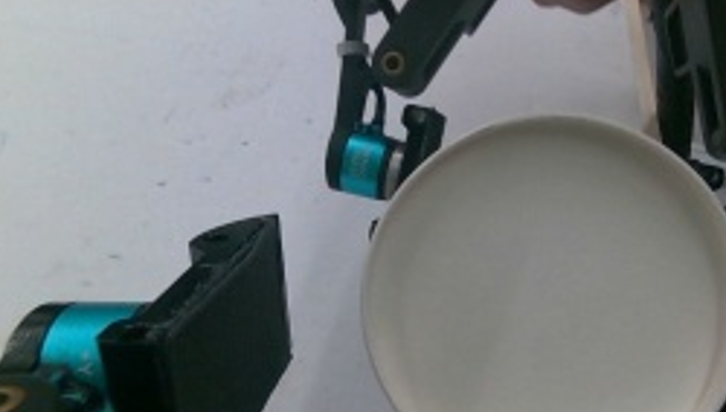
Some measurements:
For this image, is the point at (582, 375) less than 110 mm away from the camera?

yep

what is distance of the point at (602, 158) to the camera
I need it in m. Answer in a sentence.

The z-distance from the camera to the point at (602, 158) is 0.077 m.

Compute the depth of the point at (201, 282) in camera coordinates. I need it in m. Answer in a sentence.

The camera is separated from the point at (201, 282) by 0.085 m.

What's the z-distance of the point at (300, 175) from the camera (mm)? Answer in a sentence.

In camera coordinates, the point at (300, 175) has a depth of 300 mm.

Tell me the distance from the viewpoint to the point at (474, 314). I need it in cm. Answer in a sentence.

The z-distance from the camera to the point at (474, 314) is 7.8 cm.

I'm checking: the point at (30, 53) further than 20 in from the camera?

nope

